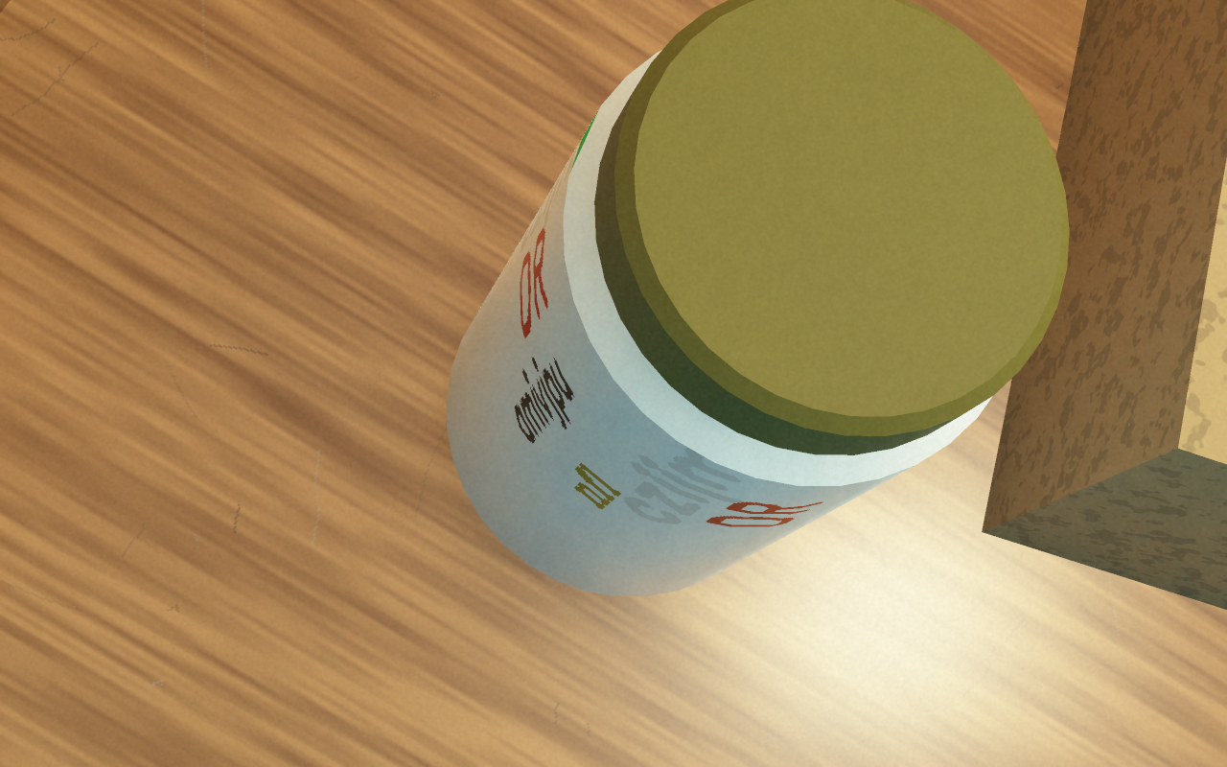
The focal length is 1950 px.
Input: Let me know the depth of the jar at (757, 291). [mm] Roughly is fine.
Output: 239
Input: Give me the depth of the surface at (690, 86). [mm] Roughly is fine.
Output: 244
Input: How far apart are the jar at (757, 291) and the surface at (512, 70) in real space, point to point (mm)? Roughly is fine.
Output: 152
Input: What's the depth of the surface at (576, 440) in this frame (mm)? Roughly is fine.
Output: 280
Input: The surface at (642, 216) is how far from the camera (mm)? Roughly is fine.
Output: 238
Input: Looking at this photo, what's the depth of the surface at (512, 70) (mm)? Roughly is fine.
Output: 378
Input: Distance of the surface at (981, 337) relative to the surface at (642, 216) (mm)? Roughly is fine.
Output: 46
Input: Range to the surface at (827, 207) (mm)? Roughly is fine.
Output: 244
